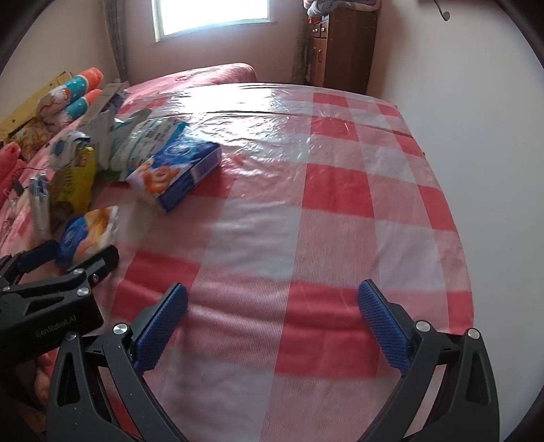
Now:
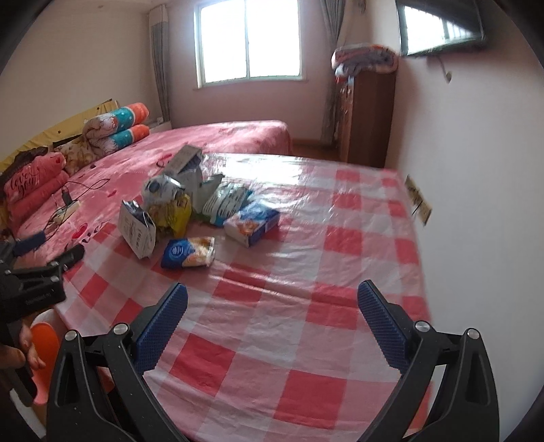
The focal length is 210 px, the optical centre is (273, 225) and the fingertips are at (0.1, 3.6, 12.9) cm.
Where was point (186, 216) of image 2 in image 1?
[88, 179]
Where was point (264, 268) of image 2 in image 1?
[188, 257]
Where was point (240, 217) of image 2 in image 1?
[152, 163]
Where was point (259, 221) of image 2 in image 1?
[182, 165]
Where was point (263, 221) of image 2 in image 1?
[188, 165]
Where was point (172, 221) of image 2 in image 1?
[69, 190]
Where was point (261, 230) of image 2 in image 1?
[186, 181]
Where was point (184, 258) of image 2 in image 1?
[74, 249]
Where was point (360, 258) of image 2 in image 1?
[373, 224]
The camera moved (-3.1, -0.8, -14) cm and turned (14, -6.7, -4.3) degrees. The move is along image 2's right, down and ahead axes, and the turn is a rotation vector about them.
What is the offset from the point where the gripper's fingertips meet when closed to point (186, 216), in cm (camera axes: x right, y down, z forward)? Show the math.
In image 1: (88, 179)
Lens distortion: too large to triangulate
Depth ≈ 31.9 cm
Right of the camera ≈ -14.1 cm
Down from the camera ≈ -1.4 cm
Offset = (right, down, depth) - fingertips = (-14.1, -1.4, 31.9) - (0.1, 3.6, 12.9) = (-14.2, -5.0, 19.0) cm
If I closed now, would that point be between the fingertips? no
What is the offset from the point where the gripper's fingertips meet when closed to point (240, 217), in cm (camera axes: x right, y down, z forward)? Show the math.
In image 1: (152, 163)
Lens distortion: too large to triangulate
Depth ≈ 31.2 cm
Right of the camera = (x - centre x) · depth / focal length = (240 - 273) · 31.2 / 210 = -4.9 cm
Down from the camera = (y - centre y) · depth / focal length = (217 - 225) · 31.2 / 210 = -1.2 cm
Offset = (right, down, depth) - fingertips = (-4.9, -1.2, 31.2) - (0.1, 3.6, 12.9) = (-5.0, -4.8, 18.3) cm
If I closed now, would that point be between the fingertips? no
